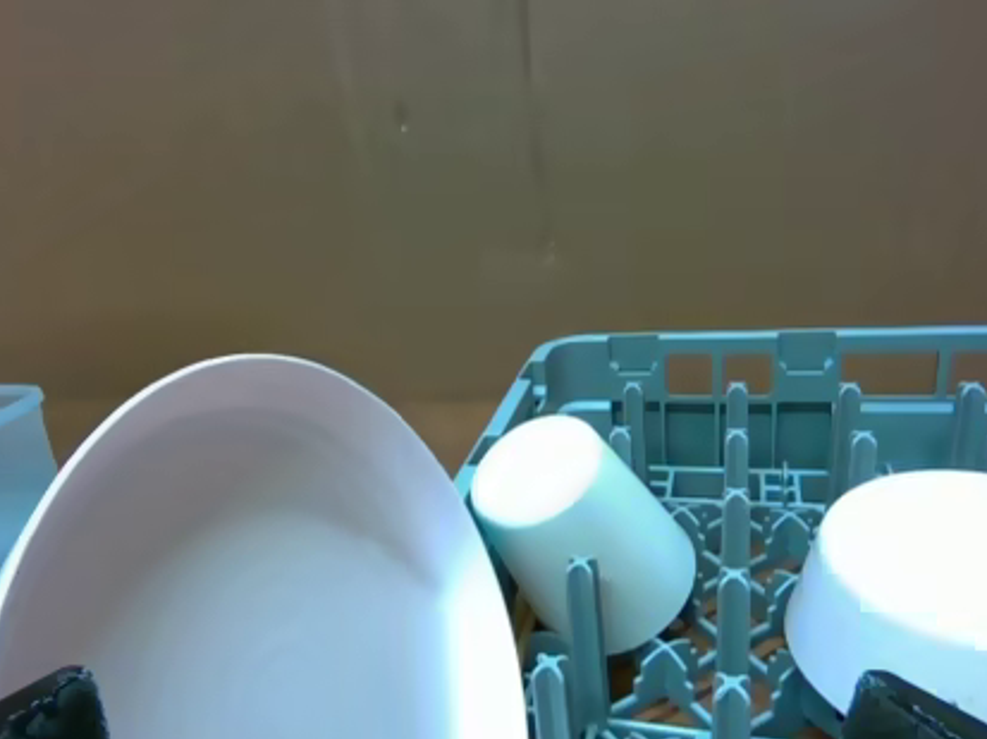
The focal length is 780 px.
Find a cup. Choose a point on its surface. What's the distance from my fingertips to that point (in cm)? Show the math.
Where the fingertips would meet: pixel (469, 712), depth ≈ 9.5 cm
Cup: pixel (586, 532), depth ≈ 29.1 cm
Ahead = object depth - fingertip depth = 29.1 - 9.5 = 19.6 cm
Right of the fingertips ≈ 4.3 cm
Down from the fingertips ≈ 0.5 cm
Total distance = √(ahead² + right² + down²) = √(19.6² + 4.3² + 0.5²) = 20.1 cm
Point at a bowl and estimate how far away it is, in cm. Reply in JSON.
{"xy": [978, 596], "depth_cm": 23.6}
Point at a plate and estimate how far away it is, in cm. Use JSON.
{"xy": [252, 634], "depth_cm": 20.4}
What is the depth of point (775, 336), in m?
0.429
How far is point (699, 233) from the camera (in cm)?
55.9
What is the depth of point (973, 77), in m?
0.470
